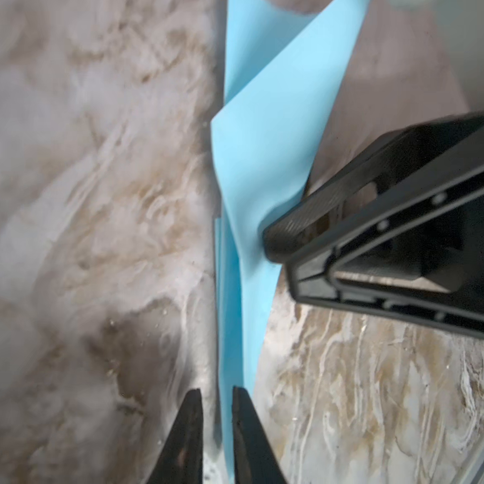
Q1. Calculate the end-effector-frame translation, excluding approach, that aligns the gripper with the light blue paper at <289, 53>.
A1. Right: 3.1 centimetres and up: 10.3 centimetres.

Q2. How far should I advance the hand so its fingertips are level with the light blue paper at <289, 53>?
A2. 7.4 centimetres.

